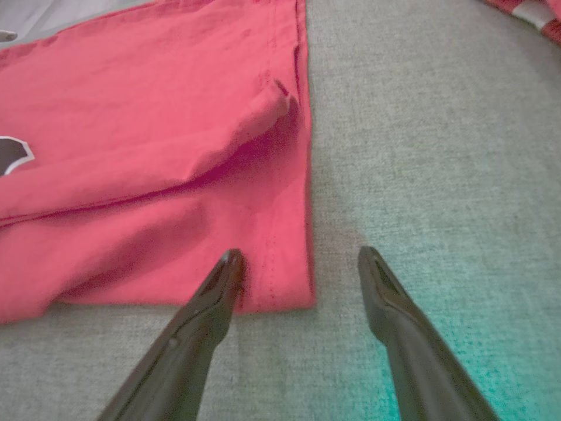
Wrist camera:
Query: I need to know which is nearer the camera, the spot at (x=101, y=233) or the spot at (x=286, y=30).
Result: Closer: the spot at (x=101, y=233)
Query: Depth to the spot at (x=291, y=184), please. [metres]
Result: About 0.116m.
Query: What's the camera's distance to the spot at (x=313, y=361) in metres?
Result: Estimated at 0.087m.
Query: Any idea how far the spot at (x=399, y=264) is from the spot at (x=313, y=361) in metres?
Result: My estimate is 0.043m.
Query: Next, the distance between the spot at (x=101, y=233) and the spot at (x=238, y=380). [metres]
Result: It's about 0.076m.
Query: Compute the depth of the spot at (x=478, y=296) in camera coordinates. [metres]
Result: 0.086m, roughly.
